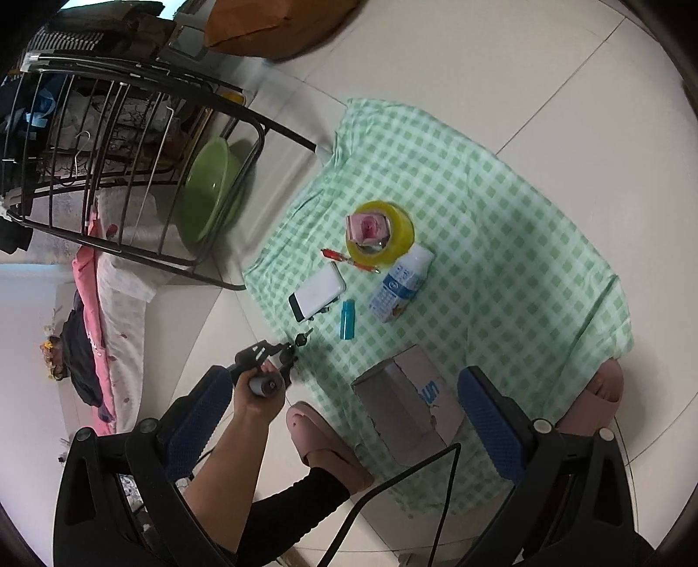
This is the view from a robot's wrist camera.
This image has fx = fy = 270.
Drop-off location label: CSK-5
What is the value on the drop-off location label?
CSK-5
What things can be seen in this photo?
A checked cloth holds a bottle, an open box, a red pen-like item, a white rectangular item, a small teal item and a round yellow item with something pink on it, with a black metal rack and a basin nearby.
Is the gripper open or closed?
Open
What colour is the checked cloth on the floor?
Green and white
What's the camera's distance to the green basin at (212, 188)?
31.0 inches
